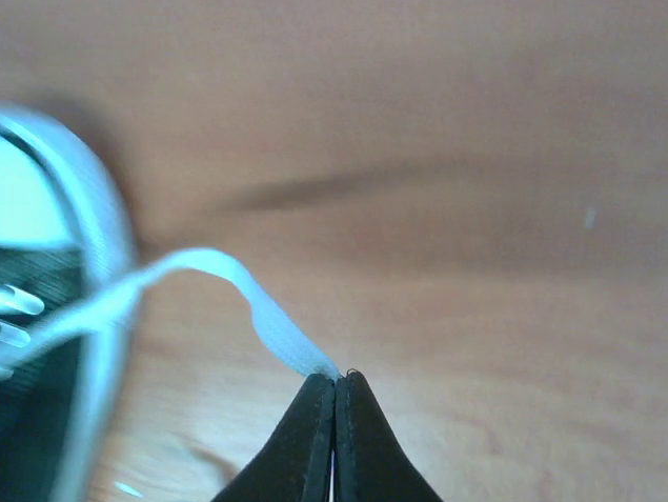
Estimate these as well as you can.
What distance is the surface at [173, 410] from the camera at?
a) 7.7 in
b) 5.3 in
a) 7.7 in
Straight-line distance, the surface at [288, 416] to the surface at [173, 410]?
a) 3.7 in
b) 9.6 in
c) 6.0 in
c) 6.0 in
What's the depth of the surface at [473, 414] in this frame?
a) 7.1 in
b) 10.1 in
a) 7.1 in
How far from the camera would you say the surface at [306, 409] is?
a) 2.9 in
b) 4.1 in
a) 2.9 in
